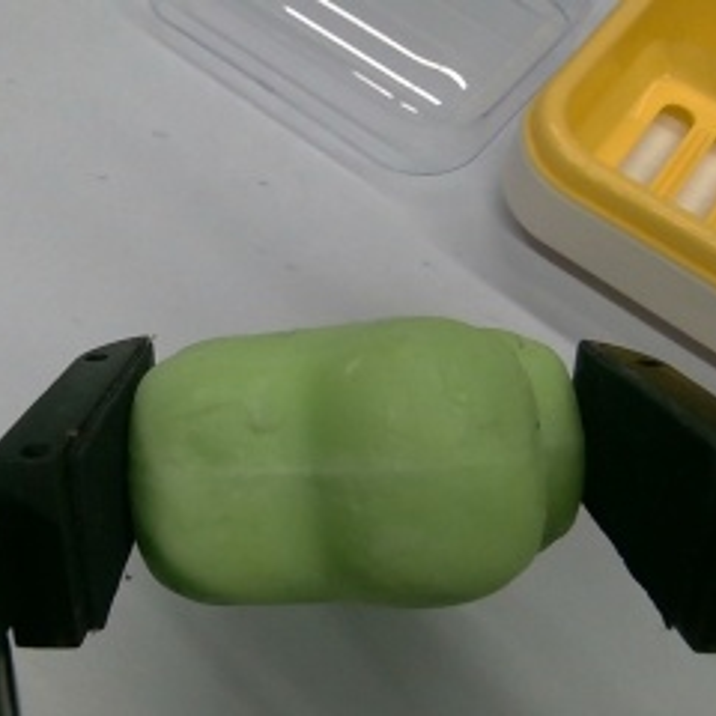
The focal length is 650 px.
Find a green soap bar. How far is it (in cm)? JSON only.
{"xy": [356, 457], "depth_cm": 7.1}
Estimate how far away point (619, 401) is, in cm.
8.4
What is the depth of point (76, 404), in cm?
7.7
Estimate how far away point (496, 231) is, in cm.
18.5
